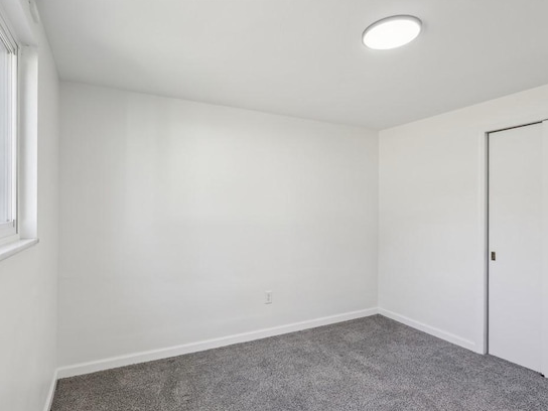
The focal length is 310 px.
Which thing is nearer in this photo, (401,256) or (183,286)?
(183,286)

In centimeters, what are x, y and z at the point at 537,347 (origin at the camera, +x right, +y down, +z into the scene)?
(223, 120, 267)

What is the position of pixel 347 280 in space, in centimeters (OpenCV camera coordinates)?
(89, 92, 381)

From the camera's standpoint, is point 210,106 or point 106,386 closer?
point 106,386

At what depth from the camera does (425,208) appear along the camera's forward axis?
3526 mm

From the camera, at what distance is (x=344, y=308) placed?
12.4ft

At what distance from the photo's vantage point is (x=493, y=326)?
9.72 feet

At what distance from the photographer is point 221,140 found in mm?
3042

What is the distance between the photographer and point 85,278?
2474 mm

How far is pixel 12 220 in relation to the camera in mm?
1424

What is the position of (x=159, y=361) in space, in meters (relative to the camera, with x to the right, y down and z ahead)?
(-1.02, 1.38, 2.69)

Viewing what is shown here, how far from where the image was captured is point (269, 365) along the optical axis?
2.67 meters

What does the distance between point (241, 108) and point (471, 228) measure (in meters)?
2.58

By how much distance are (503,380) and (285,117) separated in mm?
3063

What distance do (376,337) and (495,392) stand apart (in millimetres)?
1086

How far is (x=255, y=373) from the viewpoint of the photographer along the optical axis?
2.53 m

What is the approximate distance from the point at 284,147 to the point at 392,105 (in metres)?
1.15

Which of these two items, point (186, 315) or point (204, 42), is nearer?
point (204, 42)

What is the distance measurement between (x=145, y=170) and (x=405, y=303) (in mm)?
3240

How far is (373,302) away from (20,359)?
368 centimetres

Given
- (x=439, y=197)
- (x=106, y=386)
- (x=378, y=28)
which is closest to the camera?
(x=378, y=28)

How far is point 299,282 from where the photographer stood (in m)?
3.49

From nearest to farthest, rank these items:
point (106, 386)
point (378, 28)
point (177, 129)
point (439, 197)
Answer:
point (378, 28)
point (106, 386)
point (177, 129)
point (439, 197)
